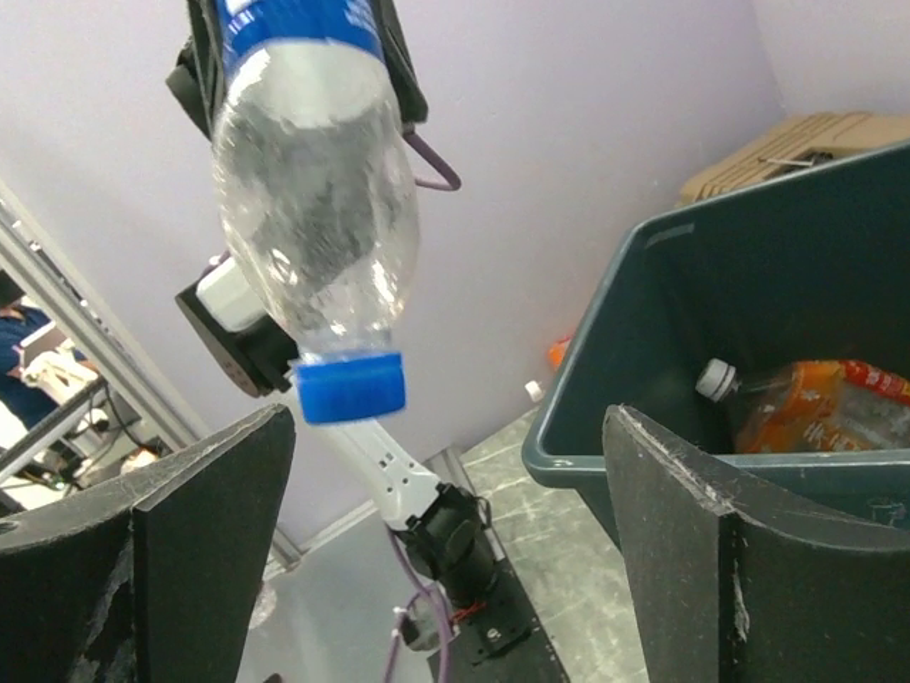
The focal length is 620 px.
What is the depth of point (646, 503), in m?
0.111
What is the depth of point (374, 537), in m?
0.904
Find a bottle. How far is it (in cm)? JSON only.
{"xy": [313, 171], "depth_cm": 15.3}
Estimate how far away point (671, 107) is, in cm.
91.5
